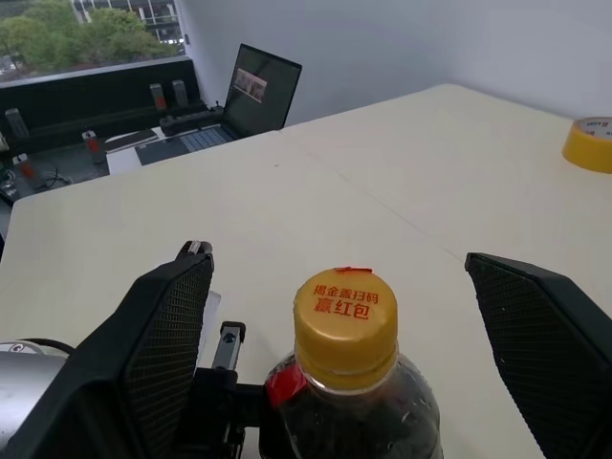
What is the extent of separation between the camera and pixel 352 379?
90mm

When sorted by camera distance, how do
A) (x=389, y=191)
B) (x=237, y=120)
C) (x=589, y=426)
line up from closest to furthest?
(x=589, y=426) → (x=389, y=191) → (x=237, y=120)

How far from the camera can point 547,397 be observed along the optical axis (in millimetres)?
71

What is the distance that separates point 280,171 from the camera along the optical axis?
530 mm

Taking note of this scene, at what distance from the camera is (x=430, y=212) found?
0.42 m

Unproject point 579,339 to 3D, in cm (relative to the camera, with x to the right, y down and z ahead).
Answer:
(4.7, 1.9, 6.3)

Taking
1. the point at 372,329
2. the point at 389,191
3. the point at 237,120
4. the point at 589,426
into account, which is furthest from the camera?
the point at 237,120

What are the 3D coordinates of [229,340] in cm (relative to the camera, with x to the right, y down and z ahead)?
(-4.0, 6.1, 20.6)

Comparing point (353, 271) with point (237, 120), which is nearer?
point (353, 271)

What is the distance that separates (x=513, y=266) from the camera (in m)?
0.08

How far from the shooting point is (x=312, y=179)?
504mm

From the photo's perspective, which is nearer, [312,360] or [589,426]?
[589,426]

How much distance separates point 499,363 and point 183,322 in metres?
0.07

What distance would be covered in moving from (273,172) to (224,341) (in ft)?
1.16

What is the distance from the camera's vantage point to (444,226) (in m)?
0.40

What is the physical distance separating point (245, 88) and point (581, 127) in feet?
2.32

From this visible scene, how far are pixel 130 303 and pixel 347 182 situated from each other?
439 millimetres

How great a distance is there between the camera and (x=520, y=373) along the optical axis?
0.08 m

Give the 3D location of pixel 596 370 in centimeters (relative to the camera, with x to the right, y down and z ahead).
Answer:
(4.8, 2.3, 6.0)

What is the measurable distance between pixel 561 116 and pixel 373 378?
723 mm

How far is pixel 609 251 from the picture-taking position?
34.5 centimetres

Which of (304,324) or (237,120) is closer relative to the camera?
(304,324)

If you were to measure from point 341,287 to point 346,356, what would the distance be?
1.7cm
